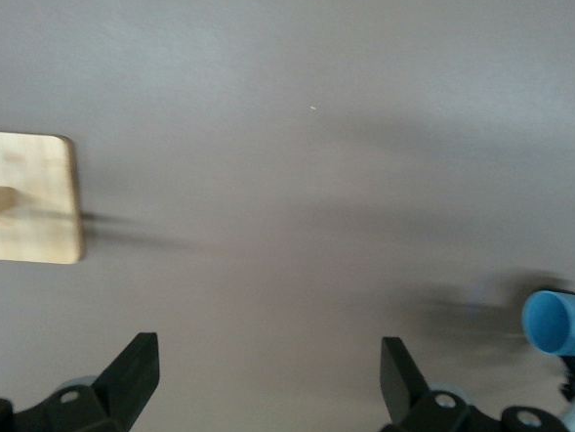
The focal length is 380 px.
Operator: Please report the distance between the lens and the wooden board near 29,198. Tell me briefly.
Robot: That's 17.8 inches.
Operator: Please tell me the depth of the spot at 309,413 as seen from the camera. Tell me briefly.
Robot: Estimated at 22.1 inches.
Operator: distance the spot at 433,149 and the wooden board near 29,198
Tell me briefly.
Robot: About 19.0 inches apart.
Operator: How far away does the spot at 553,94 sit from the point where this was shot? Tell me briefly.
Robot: Estimated at 16.5 inches.
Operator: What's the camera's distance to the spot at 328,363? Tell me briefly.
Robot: Depth: 21.0 inches.
